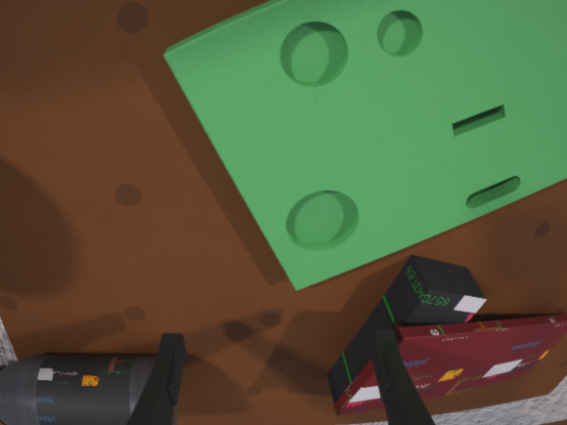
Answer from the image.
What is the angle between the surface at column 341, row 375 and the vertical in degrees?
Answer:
0
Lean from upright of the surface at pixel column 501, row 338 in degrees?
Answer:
80
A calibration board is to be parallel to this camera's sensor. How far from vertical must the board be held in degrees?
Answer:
54
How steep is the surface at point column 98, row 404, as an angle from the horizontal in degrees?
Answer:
54
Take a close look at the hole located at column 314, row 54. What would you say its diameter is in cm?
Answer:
2
